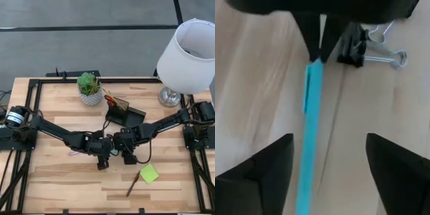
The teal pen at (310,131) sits four centimetres from the gripper's fingertips.
